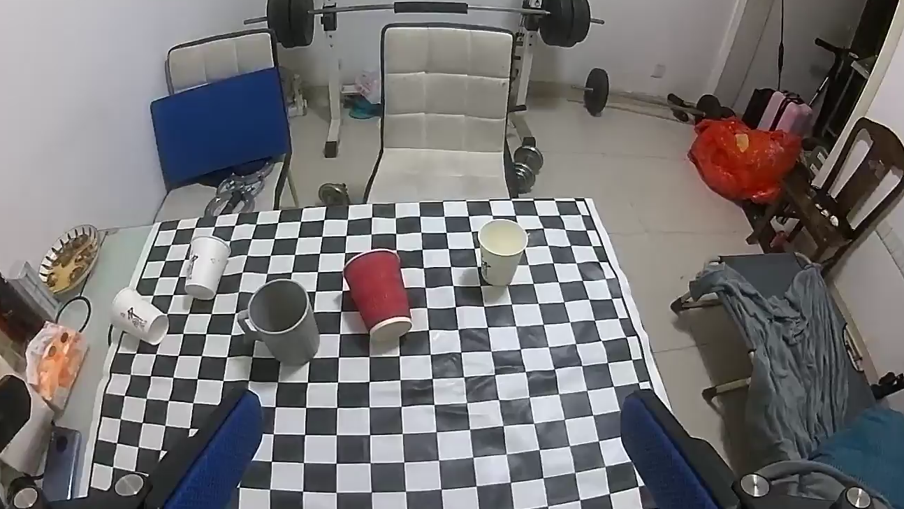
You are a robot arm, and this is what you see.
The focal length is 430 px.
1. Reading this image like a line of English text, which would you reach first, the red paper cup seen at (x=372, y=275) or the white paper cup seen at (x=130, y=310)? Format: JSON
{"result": "the white paper cup"}
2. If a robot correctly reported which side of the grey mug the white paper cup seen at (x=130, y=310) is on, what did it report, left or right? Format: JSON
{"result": "left"}
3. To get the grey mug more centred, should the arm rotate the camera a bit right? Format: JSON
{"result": "no"}
